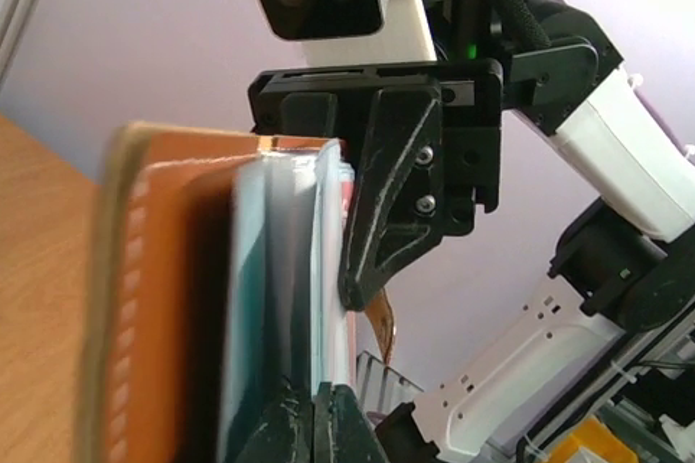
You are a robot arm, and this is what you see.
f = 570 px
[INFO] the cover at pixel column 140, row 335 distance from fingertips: 0.04 m
